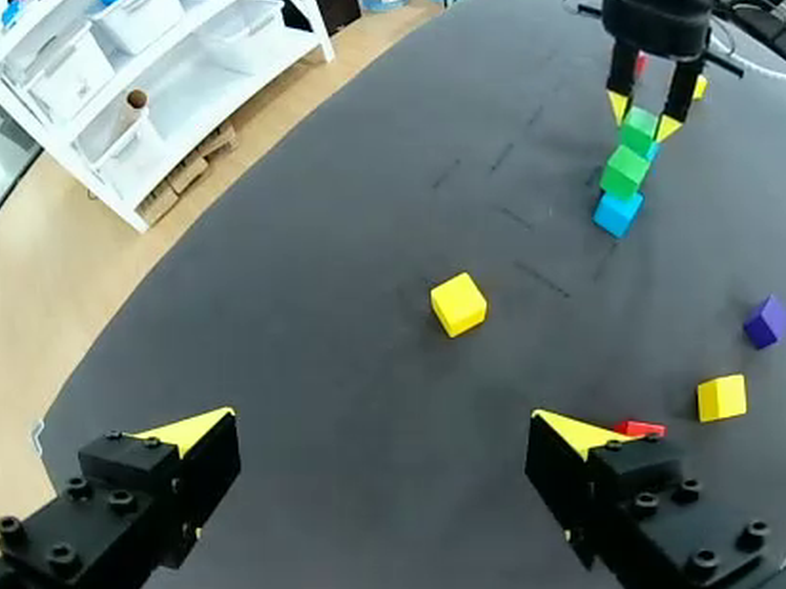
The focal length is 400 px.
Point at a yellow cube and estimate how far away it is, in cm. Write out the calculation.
Pixel: (458, 300)
Edges: (446, 281), (471, 326)
Size in pixels = √((471 − 446)² + (326 − 281)²) = 51 px
True size ≈ 3.7 cm
Depth = focal length × true size ÷ size in pixels = 400 × 3.7 ÷ 51 = 29.0 cm
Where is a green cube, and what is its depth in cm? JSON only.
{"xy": [626, 166], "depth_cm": 26.4}
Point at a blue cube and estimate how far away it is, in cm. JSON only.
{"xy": [615, 214], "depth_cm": 28.6}
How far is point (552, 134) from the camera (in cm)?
36.2
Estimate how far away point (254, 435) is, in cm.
29.0
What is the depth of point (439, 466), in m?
0.258
